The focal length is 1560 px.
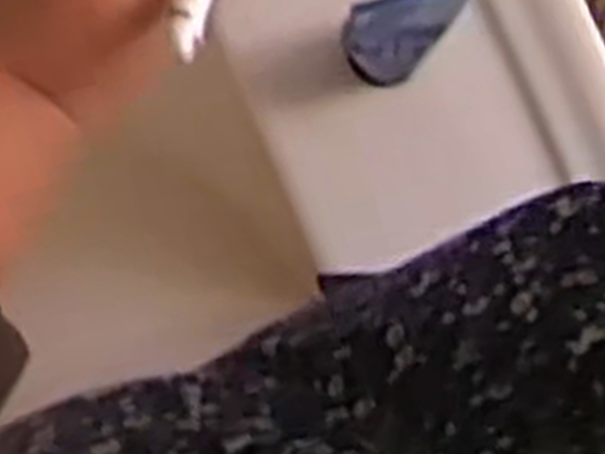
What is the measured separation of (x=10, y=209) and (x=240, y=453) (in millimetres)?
192

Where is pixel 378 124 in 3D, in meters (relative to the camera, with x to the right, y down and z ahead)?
(0.034, -0.045, 0.695)

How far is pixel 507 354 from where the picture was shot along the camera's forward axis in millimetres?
361

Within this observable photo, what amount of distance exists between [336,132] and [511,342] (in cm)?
34.1

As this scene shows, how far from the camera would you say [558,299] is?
1.187 ft

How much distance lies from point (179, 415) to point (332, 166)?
0.319 metres

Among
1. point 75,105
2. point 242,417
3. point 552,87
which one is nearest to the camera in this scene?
point 242,417

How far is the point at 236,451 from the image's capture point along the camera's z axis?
36.0 cm

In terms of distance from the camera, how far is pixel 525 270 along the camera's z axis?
0.379 meters

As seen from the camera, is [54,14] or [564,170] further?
[564,170]

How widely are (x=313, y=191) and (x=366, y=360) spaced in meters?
0.305

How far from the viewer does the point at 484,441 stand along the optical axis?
1.132 ft

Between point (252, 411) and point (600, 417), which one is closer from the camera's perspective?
point (600, 417)

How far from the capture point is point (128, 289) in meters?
0.689

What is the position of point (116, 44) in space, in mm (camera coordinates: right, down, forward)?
(-65, -64, 553)

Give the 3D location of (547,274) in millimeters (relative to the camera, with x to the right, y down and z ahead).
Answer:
(59, 11, 375)

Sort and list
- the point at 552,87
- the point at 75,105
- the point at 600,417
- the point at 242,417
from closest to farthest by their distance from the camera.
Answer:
1. the point at 600,417
2. the point at 242,417
3. the point at 75,105
4. the point at 552,87

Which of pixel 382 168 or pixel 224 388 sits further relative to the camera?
pixel 382 168

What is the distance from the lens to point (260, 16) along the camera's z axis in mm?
695

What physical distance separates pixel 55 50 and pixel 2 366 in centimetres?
11.3

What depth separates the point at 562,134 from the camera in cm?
69.3

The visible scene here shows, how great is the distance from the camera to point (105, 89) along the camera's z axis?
554 millimetres
